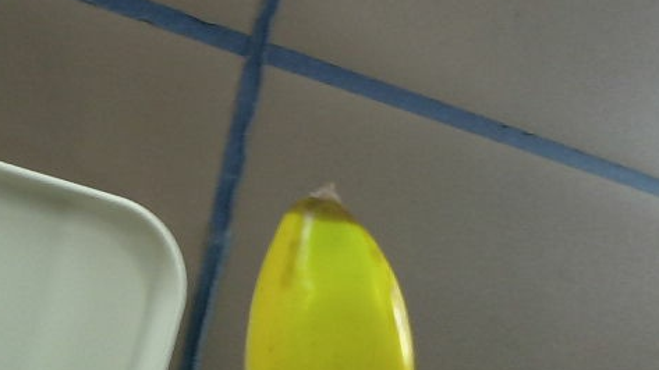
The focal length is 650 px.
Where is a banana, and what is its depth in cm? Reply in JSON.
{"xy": [328, 355], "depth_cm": 15.2}
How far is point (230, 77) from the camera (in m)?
0.274
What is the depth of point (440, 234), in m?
0.307
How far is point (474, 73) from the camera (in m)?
0.324
